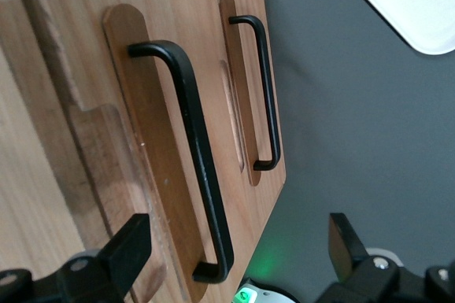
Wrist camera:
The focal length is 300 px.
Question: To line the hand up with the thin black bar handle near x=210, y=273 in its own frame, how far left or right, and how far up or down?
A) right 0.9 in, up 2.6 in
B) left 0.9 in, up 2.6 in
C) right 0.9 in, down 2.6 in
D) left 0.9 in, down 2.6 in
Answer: D) left 0.9 in, down 2.6 in

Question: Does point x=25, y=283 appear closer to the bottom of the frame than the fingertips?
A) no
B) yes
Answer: B) yes

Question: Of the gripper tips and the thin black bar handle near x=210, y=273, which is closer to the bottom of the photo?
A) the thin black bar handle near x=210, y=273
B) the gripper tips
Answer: A) the thin black bar handle near x=210, y=273

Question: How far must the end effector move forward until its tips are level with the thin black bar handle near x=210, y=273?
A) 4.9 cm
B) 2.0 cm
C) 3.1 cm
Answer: A) 4.9 cm

